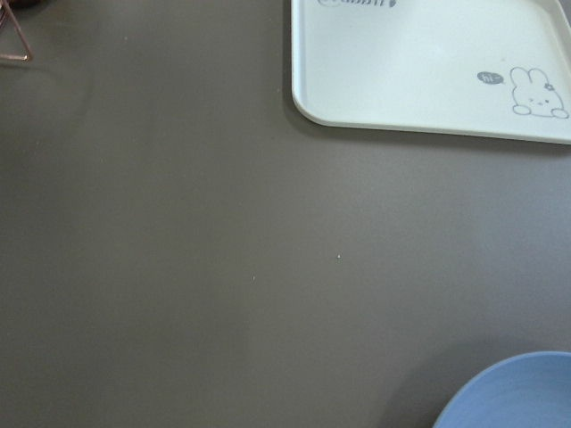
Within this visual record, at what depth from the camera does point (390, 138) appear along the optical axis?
368 millimetres

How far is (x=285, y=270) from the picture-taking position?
303 millimetres

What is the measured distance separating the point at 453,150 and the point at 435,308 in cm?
14.9

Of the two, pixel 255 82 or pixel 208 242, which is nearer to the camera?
pixel 208 242

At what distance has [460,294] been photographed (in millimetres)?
311

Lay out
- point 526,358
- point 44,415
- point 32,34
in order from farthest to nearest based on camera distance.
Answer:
point 32,34
point 526,358
point 44,415

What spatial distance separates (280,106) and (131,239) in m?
0.171

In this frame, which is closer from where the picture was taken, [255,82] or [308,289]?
[308,289]

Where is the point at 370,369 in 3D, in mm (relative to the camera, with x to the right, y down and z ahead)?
(57, 103, 280)

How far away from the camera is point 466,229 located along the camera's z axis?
1.104 feet

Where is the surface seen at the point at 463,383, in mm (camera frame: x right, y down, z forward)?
(121, 115, 283)

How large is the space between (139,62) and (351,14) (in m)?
0.219

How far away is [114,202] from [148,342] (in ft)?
0.355

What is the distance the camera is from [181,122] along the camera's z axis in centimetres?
34.9

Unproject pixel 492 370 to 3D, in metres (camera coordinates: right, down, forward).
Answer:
(0.134, 0.100, 0.268)

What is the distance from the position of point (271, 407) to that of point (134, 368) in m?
0.091

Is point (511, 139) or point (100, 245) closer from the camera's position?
point (100, 245)

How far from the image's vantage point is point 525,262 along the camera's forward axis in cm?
33.0

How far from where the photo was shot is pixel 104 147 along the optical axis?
0.330m

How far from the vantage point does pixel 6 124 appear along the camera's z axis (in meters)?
0.329

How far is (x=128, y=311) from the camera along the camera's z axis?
278 mm

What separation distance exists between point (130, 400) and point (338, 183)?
0.216 metres

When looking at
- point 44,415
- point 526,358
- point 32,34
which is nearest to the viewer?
point 44,415
